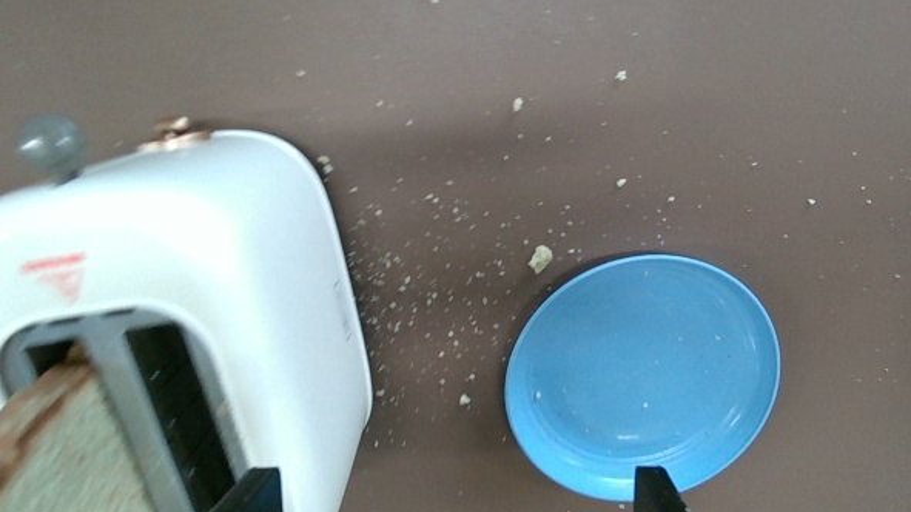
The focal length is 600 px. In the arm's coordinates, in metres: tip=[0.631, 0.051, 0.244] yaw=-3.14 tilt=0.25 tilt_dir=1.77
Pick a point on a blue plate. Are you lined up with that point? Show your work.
Blue plate: pixel (645, 363)
Going straight down, the gripper lands at: (463, 222)
Gap right in the picture ≈ 0.130 m
Gap up in the picture ≈ -0.109 m
Picture right, in the arm's axes = (cos(yaw), sin(yaw)) = (cos(-3.14), sin(-3.14)) = (-1.000, -0.002)
Picture up, in the arm's axes = (-sin(yaw), cos(yaw)) = (0.002, -1.000)
Move = gap right × picture right + gap up × picture up = 0.130 × (-1.000, -0.002) + (-0.109) × (0.002, -1.000) = (-0.130, 0.109) m
Goal = tip + move = (0.631, 0.051) + (-0.130, 0.109) = (0.501, 0.160) m
Distance to move = √((-0.130)² + 0.109²) = 0.170 m
Lined up (within 0.02 m)? 0.170 ≥ 0.02, so no
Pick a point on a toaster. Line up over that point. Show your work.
Toaster: pixel (187, 258)
Going straight down, the gripper lands at: (463, 222)
Gap right in the picture ≈ -0.107 m
Gap up in the picture ≈ 0.035 m, after correcting for the viewing angle (in raw pixels, the point is below the landing spot)
Picture right, in the arm's axes = (cos(yaw), sin(yaw)) = (cos(-3.14), sin(-3.14)) = (-1.000, -0.002)
Picture up, in the arm's axes = (-sin(yaw), cos(yaw)) = (0.002, -1.000)
Move = gap right × picture right + gap up × picture up = -0.107 × (-1.000, -0.002) + 0.035 × (0.002, -1.000) = (0.107, -0.035) m
Goal = tip + move = (0.631, 0.051) + (0.107, -0.035) = (0.738, 0.016) m
Distance to move = √(0.107² + (-0.035)²) = 0.113 m
Lined up before the move (within 0.02 m)? 0.113 ≥ 0.02, so no
